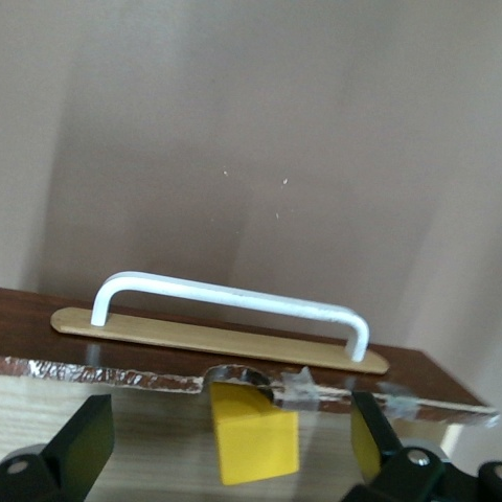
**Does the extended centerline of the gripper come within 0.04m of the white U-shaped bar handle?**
Nope.

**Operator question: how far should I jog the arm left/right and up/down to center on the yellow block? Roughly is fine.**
Right 0.01m, down 0.05m.

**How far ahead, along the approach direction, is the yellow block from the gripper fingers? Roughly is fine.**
0.07m.

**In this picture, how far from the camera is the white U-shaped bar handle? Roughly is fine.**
0.22m.

